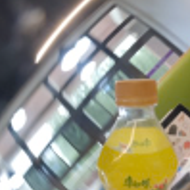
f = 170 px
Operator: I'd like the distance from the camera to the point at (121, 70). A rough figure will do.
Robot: 11 feet
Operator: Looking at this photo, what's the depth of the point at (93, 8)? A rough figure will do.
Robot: 11 feet
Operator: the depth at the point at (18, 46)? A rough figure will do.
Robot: 9 feet
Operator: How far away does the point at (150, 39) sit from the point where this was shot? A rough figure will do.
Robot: 11 feet
